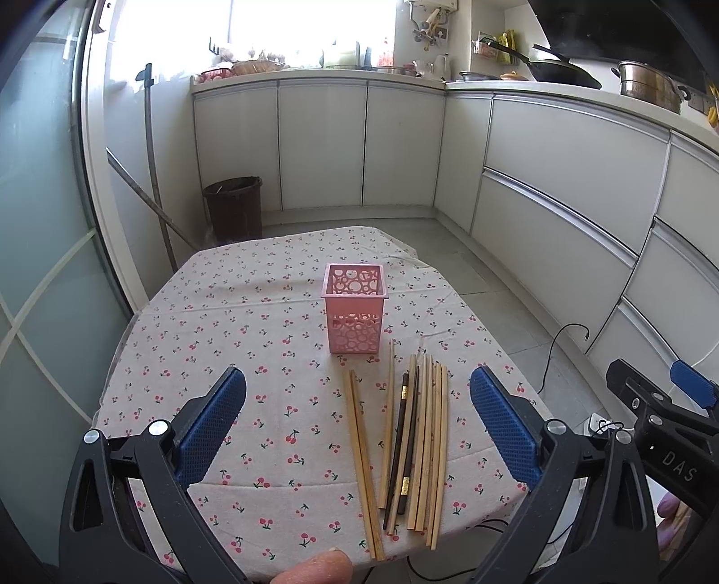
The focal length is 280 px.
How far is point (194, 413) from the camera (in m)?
0.07
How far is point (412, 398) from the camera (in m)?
0.32
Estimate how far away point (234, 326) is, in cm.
40.8
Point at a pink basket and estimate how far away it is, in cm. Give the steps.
Position in the image: (345, 327)
Edge pixels: (355, 264), (355, 352)
Span in the image = 352 - 264 = 88 px
True span ≈ 12.0 cm
Distance = focal length · true span / span in the image = 280 · 12.0 / 88 = 38.2 cm
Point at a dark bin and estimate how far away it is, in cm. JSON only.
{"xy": [233, 199], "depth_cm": 94.2}
